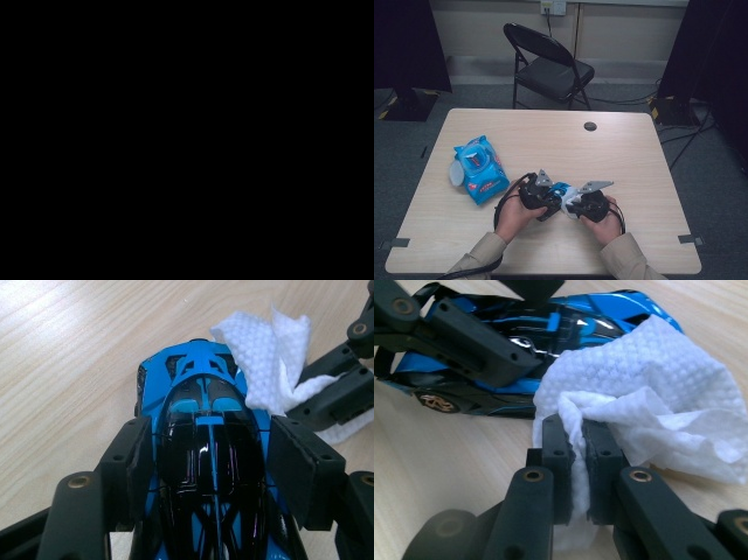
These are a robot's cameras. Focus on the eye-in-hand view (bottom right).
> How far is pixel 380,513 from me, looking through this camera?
4.5 in or so.
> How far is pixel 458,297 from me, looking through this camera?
5.4 in or so.
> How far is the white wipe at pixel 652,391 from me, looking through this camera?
2.9 in or so.
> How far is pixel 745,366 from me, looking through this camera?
5.0 in or so.
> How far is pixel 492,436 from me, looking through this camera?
5.0 in or so.
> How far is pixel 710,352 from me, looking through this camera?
5.3 in or so.
